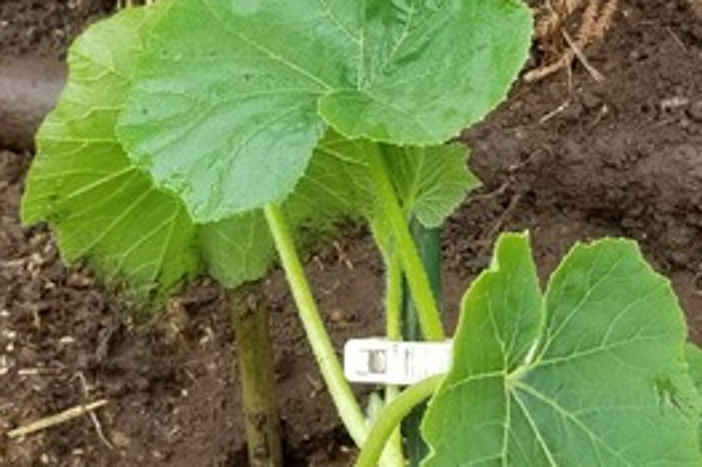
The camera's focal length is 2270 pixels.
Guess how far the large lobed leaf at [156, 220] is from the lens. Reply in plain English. About 28 inches from the camera.
